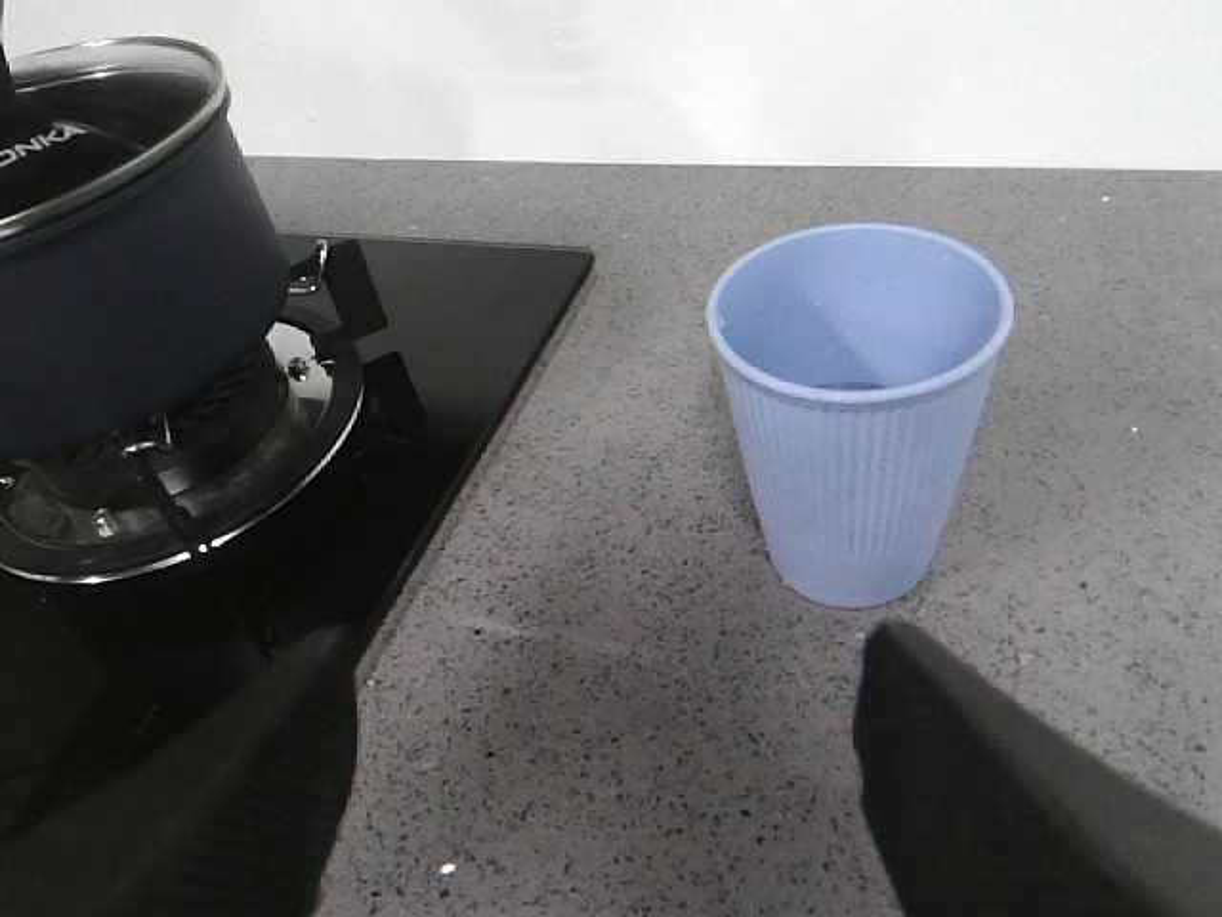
(1) narrower than 3 cm, the ribbed light blue cup?
Solution: nope
(2) From the camera, how far is the lid? (Unit: cm) A rough figure will do.
Solution: 31 cm
(3) Measure the straight-line distance from the ribbed light blue cup at x=860, y=333 to the pot at x=142, y=258. (Unit: cm) A rough figure will do.
Solution: 24 cm
(4) How much length does the ribbed light blue cup have? (Unit: cm) A rough figure will do.
Solution: 12 cm
